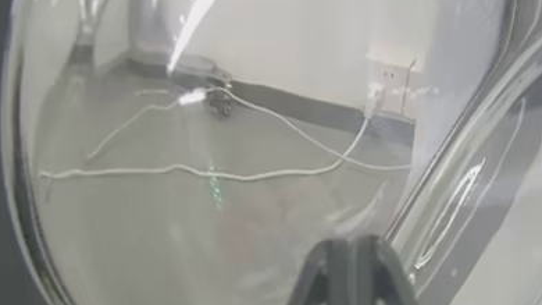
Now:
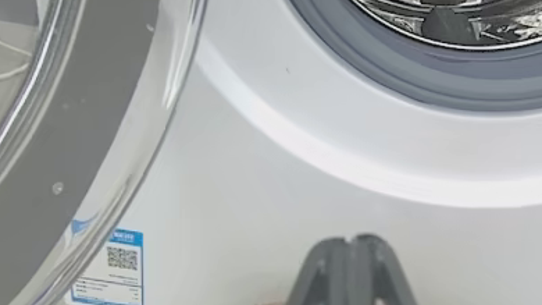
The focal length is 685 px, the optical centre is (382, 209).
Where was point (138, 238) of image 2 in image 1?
out of view
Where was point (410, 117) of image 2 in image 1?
out of view
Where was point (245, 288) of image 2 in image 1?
out of view
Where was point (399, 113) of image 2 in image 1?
out of view
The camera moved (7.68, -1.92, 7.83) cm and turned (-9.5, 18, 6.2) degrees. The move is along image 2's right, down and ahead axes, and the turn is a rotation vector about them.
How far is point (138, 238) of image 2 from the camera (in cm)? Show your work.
Match in image 1: out of view, so can't triangulate
Estimated depth ≈ 59.9 cm
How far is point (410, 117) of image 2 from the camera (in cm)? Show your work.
Match in image 1: out of view, so can't triangulate
Estimated depth ≈ 53.5 cm
